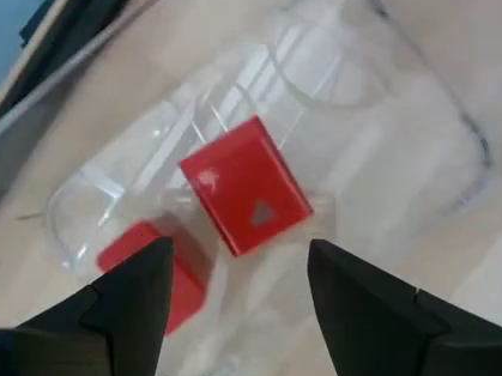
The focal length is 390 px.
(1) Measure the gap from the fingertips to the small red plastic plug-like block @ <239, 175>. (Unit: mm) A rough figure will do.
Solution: Around 80 millimetres to the small red plastic plug-like block @ <239, 175>.
